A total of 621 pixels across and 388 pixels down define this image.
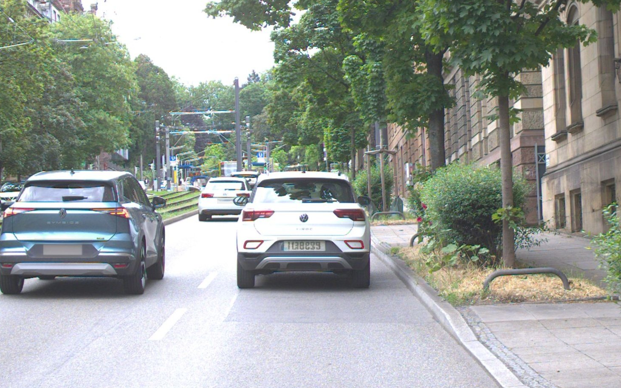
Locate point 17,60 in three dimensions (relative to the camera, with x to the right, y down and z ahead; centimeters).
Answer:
(-1390, -628, 6900)

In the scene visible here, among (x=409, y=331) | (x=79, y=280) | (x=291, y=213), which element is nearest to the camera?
(x=409, y=331)

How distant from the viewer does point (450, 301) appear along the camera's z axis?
15712 mm

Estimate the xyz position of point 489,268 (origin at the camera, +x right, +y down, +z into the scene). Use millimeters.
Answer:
(2264, 932, 18437)

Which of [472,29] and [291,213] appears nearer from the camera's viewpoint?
[472,29]

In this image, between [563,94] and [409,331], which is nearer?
[409,331]

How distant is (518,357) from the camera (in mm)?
11812

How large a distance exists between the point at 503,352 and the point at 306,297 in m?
6.19

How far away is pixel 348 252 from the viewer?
18.1 meters

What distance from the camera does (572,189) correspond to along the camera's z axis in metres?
28.7

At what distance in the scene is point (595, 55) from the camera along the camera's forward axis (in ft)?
86.5

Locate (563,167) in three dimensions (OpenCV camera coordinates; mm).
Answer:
(5269, -558, 30334)

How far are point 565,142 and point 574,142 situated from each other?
1.10 m

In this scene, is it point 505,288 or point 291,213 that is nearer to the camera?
point 505,288

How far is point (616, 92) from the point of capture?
81.6 ft

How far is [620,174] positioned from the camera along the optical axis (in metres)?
24.1

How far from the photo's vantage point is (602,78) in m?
25.9

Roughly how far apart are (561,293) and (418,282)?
191 inches

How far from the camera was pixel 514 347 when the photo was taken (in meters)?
12.4

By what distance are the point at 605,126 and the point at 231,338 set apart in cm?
1360

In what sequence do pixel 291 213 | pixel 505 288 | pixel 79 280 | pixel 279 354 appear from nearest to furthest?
pixel 279 354, pixel 505 288, pixel 79 280, pixel 291 213

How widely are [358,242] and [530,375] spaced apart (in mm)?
7509

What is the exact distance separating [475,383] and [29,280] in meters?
7.71
